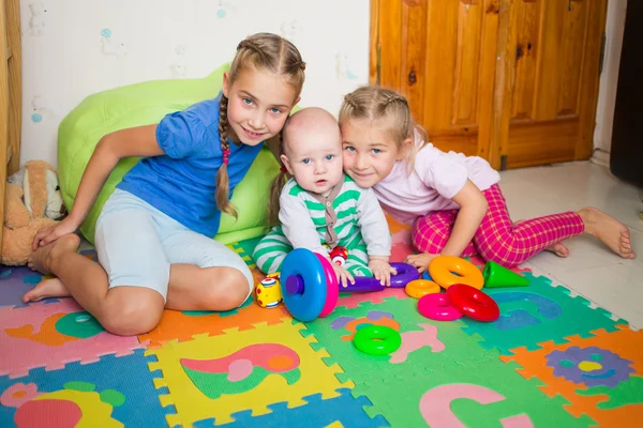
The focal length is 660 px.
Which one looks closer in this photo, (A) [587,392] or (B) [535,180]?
(A) [587,392]

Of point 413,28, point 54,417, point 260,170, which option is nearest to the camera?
point 54,417

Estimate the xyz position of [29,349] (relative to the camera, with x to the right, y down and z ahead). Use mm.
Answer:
(-637, 296, 1429)

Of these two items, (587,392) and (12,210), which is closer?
(587,392)

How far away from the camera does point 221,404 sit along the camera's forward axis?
1231 mm

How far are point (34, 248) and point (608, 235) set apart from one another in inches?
64.6

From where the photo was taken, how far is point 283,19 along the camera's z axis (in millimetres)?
2395

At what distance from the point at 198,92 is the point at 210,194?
472mm

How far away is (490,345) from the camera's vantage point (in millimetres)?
1445

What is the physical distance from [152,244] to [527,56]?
1889 mm

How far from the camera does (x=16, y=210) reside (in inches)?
74.0

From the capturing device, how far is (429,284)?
170 cm

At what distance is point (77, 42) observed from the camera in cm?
213

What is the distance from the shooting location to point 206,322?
156cm

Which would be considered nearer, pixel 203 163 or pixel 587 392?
pixel 587 392

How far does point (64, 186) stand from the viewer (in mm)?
1997

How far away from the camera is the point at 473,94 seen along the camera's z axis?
2.74 m

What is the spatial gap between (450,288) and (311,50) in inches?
48.3

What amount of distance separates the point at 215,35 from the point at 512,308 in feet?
4.55

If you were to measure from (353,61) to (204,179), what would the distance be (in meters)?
1.05

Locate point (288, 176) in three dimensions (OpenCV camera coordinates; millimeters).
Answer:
(-94, -110, 1893)

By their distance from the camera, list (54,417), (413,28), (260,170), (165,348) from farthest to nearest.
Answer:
(413,28) > (260,170) > (165,348) > (54,417)

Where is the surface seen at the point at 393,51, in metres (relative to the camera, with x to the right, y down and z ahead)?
(0.29, -0.64, 2.58)
